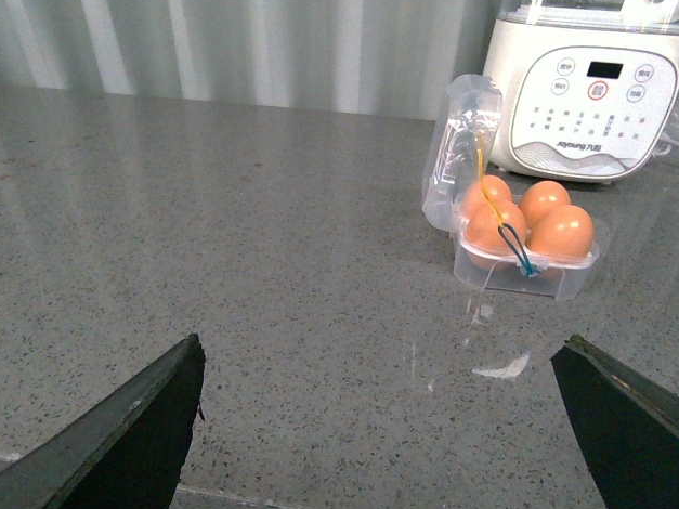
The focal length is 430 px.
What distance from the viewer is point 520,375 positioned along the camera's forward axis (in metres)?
0.261

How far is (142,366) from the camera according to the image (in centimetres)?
25.4

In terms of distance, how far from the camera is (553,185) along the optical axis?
354 millimetres

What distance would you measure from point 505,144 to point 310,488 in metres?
0.441

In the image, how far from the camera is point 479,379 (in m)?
0.256

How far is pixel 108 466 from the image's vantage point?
0.065 meters

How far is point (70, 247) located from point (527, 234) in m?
0.377

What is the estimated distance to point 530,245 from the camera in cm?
32.9

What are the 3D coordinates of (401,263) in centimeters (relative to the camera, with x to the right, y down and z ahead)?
(5.1, 0.8, 36.0)

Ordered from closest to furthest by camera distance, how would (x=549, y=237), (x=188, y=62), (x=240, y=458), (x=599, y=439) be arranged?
(x=599, y=439) < (x=240, y=458) < (x=549, y=237) < (x=188, y=62)

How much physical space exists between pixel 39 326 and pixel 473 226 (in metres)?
0.307

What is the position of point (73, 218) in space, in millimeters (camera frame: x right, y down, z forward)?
(-249, -34, 402)

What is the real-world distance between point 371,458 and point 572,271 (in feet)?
0.664

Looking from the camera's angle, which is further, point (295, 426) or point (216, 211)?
point (216, 211)

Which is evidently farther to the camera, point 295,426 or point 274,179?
point 274,179

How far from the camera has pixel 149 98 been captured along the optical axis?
80.6 centimetres

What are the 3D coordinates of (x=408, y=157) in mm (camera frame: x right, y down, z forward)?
(94, -131, 587)

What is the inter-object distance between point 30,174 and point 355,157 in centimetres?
38.2

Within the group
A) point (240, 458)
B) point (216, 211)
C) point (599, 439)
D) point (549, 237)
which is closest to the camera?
point (599, 439)

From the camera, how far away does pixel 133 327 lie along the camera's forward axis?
0.281m

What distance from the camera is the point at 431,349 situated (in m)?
0.276

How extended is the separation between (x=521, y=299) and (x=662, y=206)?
300 millimetres

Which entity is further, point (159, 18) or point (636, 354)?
point (159, 18)
